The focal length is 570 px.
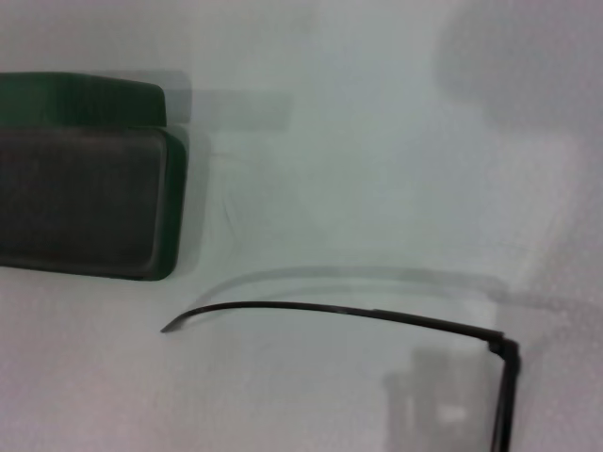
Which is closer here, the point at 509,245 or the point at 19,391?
the point at 509,245

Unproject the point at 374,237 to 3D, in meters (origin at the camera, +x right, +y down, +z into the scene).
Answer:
(0.028, 0.004, 0.239)

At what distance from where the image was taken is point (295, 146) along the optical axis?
0.252 metres

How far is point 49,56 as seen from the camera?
0.292m

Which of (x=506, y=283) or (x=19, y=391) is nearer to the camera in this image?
(x=506, y=283)

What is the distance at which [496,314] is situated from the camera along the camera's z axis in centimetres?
22.3

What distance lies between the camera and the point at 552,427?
0.706ft

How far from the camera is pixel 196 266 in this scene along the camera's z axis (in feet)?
0.855

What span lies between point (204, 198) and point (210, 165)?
0.050ft

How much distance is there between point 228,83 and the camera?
10.33 inches

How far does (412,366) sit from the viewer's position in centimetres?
23.1

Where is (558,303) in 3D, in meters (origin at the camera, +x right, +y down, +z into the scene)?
(0.095, 0.029, 0.218)

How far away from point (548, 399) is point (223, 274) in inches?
5.56

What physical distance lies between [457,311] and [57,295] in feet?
0.629

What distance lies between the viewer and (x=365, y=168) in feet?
0.795

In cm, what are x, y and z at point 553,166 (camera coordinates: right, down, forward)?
(9.5, -2.4, 22.3)

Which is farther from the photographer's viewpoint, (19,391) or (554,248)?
(19,391)

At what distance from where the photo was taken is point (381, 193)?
0.240 metres

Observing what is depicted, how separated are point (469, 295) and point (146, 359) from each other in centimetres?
14.7

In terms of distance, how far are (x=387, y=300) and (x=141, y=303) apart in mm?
115

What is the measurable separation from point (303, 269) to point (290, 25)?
0.358 feet
